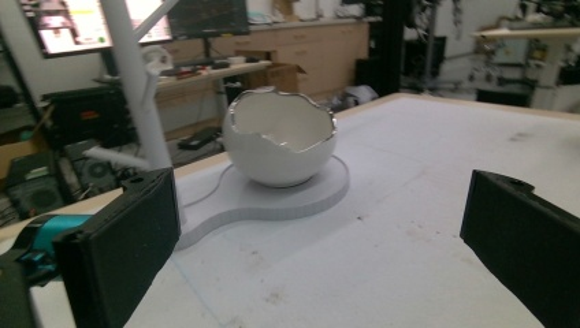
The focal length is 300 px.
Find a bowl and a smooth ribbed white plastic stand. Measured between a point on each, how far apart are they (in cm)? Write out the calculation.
Bowl: at (278, 127), depth ≈ 40.5 cm
Smooth ribbed white plastic stand: at (226, 198), depth ≈ 33.9 cm
Difference across the image ≈ 10.6 cm
Depth difference = 40.5 - 33.9 = 6.6 cm
Total distance = √(difference across the image² + depth difference²) = √(10.6² + 6.6²) = 12.5 cm
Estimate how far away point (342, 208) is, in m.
0.33
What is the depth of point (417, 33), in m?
3.65
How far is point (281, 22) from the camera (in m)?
2.81
